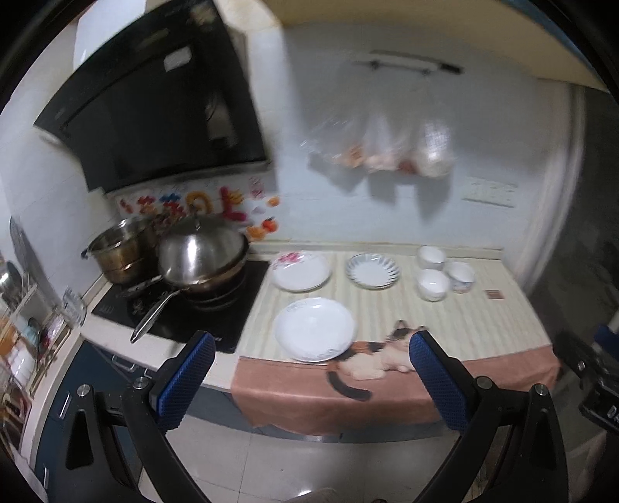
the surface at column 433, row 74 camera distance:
0.483 m
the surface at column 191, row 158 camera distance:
0.589 m
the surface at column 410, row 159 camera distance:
0.622 m
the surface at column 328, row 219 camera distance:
0.825 m
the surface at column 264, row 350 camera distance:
0.552 m
